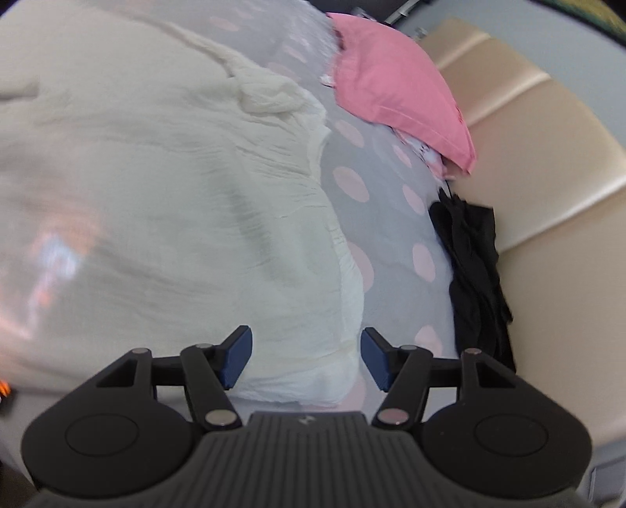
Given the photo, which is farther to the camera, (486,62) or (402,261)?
(486,62)

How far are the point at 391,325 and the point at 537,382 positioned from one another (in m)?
0.37

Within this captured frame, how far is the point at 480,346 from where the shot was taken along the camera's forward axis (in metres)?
0.41

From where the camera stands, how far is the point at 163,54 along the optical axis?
286 mm

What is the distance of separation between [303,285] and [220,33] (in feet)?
1.59

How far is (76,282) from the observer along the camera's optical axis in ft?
0.49

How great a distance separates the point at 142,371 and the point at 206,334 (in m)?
0.13

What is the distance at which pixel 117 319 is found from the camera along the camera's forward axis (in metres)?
0.16

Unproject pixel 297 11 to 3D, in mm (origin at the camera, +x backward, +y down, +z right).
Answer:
(-807, -943, -42)

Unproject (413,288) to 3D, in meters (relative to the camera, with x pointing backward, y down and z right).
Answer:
(-0.405, 0.039, 0.153)

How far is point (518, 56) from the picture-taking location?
63.0 centimetres

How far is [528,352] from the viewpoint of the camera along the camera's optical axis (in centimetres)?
42.9

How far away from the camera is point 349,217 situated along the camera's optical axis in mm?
377

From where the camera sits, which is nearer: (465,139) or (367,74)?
(367,74)

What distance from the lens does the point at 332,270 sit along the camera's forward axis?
1.025 ft

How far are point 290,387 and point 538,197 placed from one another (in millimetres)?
672

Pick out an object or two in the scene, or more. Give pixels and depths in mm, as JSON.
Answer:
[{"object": "pink cloth", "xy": [399, 94], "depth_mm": 592}, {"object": "beige padded headboard", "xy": [548, 164], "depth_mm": 504}, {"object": "black garment", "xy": [473, 274], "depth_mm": 482}]

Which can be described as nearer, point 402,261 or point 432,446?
point 432,446
